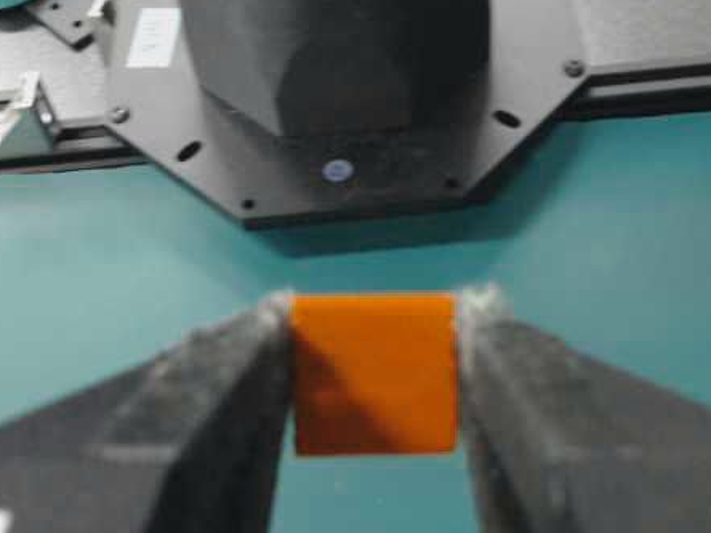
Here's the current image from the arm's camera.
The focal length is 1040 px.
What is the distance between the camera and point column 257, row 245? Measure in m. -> 0.43 meters.
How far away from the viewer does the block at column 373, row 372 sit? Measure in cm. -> 16 centimeters.
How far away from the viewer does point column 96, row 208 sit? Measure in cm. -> 45 centimeters.
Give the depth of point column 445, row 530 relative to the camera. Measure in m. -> 0.34 meters.
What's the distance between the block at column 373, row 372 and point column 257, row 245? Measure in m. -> 0.28 meters.
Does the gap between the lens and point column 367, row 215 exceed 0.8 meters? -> No.
